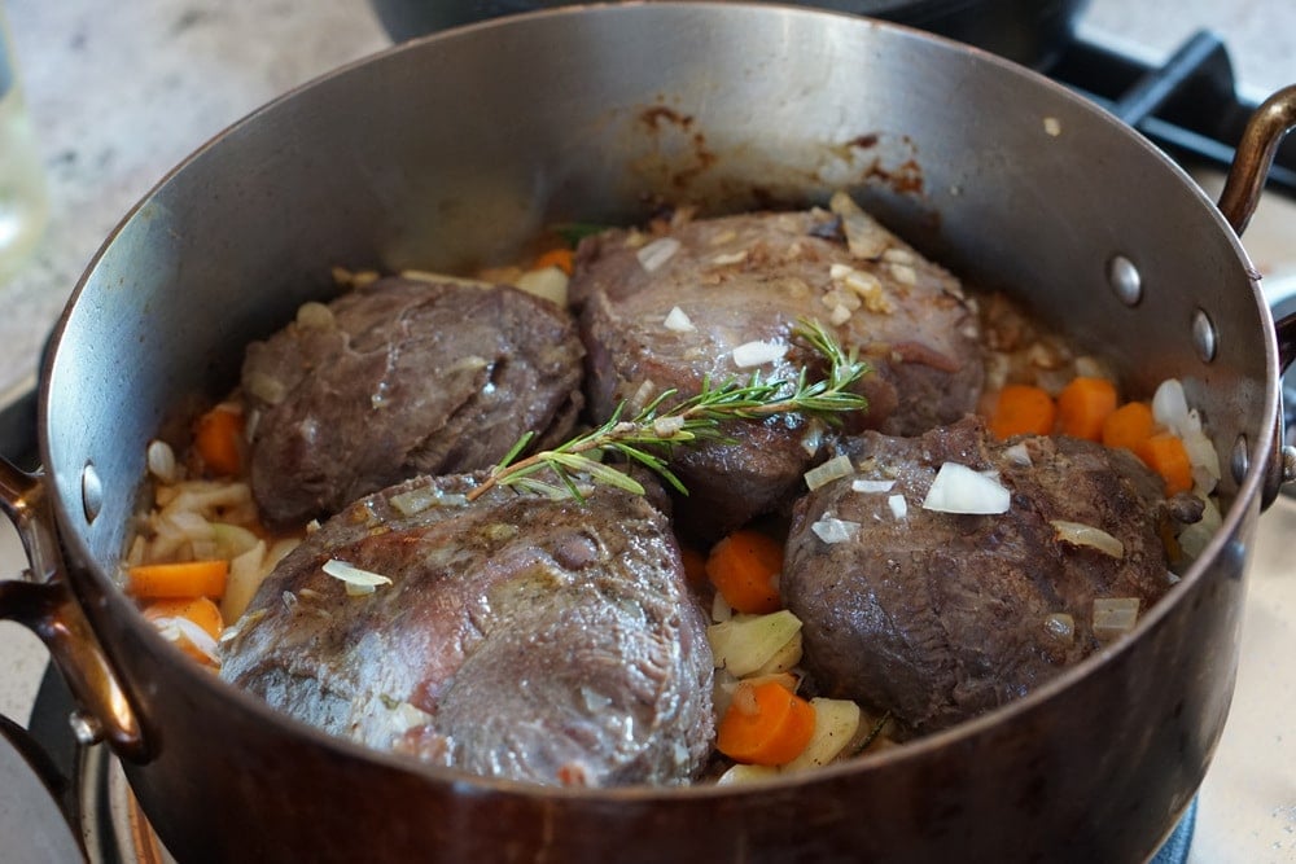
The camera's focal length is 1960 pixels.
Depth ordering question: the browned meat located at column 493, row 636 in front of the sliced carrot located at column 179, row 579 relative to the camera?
Yep.
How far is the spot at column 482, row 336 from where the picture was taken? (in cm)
49.4 centimetres.
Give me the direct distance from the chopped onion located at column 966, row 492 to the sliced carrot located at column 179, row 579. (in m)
0.186 metres.
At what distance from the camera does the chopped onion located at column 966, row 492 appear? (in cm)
44.0 centimetres.
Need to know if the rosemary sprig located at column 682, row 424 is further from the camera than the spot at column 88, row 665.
Yep.
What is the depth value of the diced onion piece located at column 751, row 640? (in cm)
44.3 centimetres.
